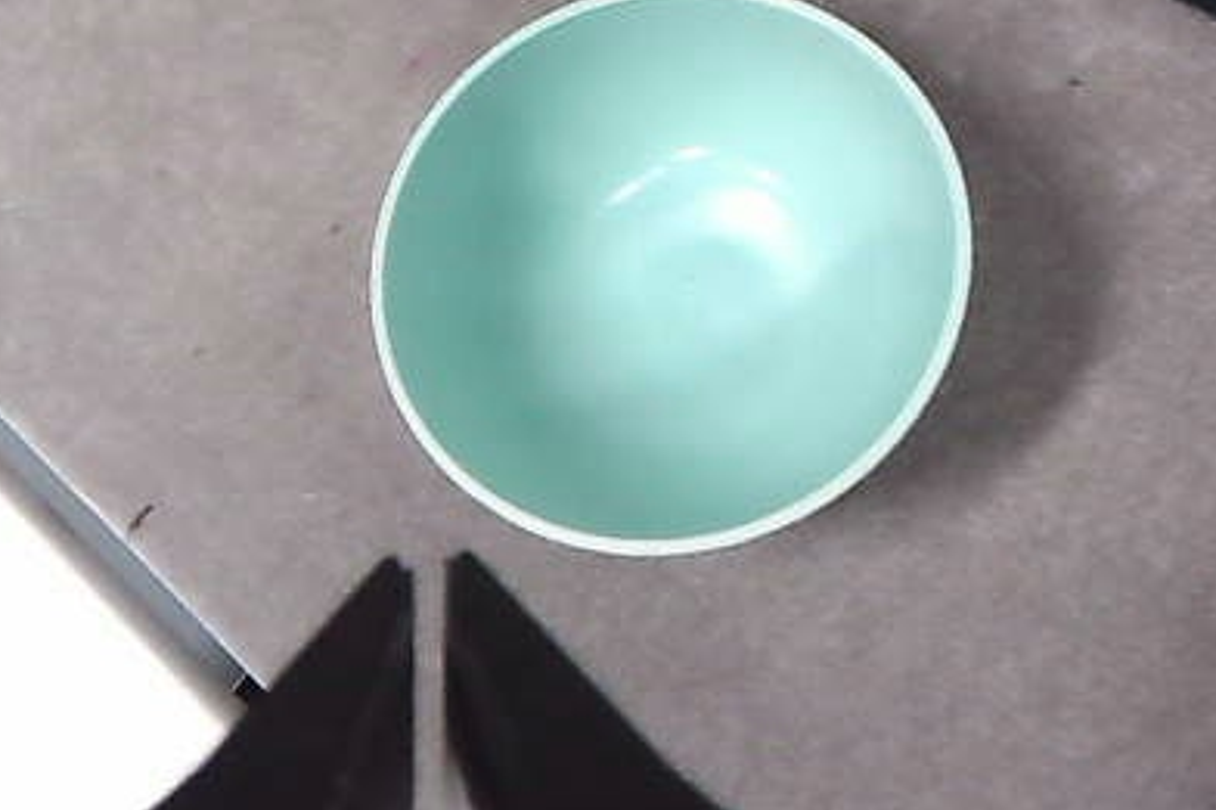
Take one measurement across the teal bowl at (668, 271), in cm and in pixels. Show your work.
Real span ≈ 12.3 cm
Opposite edges: (373, 268), (969, 268)
Span in pixels = 969 - 373 = 596 px
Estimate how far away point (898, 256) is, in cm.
29.9
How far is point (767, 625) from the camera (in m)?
0.303
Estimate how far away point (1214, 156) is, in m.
0.299
